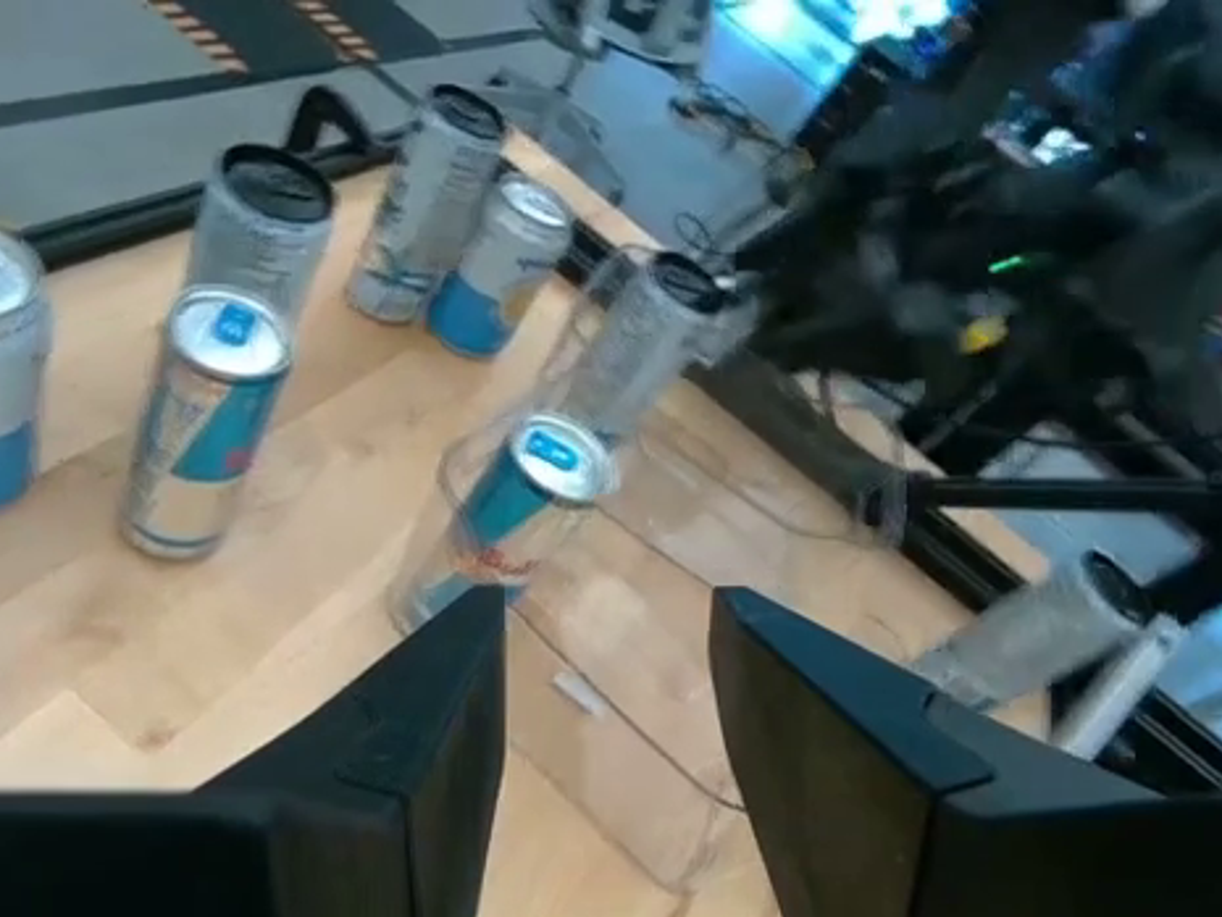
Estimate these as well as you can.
Operator: Suppose the black-topped can at pixel (266,211) gets carried past the blue aluminium can at pixel (521,240) to its far side. Would it go right or left across the image?
Robot: right
Operator: Which way does the black-topped can at pixel (266,211) slide in the picture if it's pulled away from the Red Bull can at pixel (453,148), right or left?
Robot: left
Operator: If a sensor reports each object's distance from the lens in meters, which reading would be lower, the black-topped can at pixel (266,211) or the blue aluminium can at pixel (521,240)?
Robot: the black-topped can
